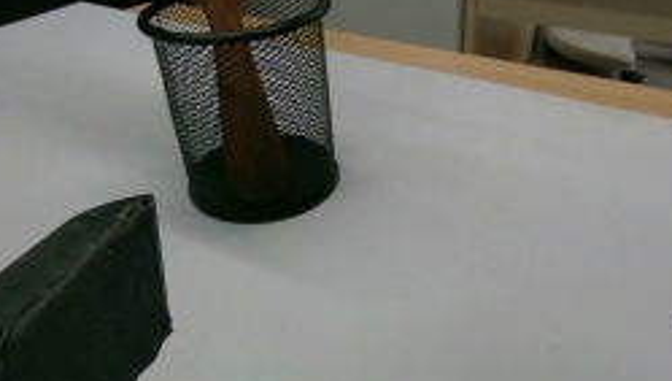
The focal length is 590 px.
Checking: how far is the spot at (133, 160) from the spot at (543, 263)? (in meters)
0.244
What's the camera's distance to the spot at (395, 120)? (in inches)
15.3
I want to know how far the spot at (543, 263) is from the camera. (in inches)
10.3
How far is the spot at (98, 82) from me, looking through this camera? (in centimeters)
46.8
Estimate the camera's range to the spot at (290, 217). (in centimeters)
30.3
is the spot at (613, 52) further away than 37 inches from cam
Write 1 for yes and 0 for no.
1
